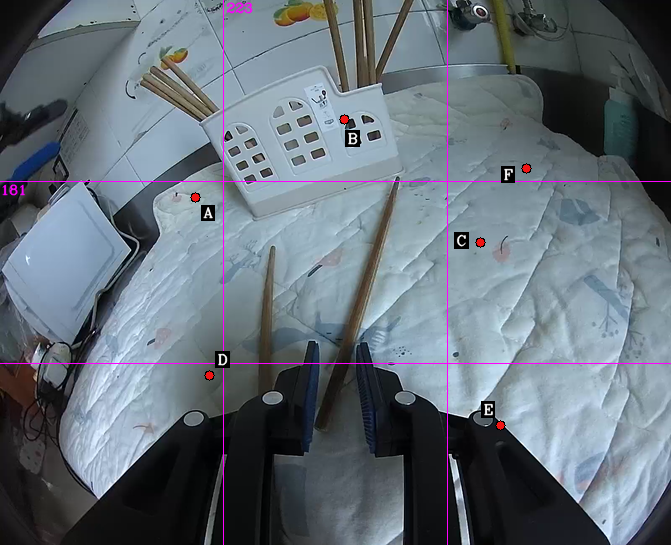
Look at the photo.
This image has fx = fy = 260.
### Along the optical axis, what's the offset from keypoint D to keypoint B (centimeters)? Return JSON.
{"result_cm": 6.3}

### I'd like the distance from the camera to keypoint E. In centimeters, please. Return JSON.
{"result_cm": 6.0}

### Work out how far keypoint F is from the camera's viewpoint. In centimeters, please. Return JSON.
{"result_cm": 19.8}

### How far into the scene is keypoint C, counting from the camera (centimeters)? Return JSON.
{"result_cm": 15.4}

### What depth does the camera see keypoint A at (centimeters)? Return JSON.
{"result_cm": 43.5}

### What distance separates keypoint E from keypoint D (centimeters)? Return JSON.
{"result_cm": 17.0}

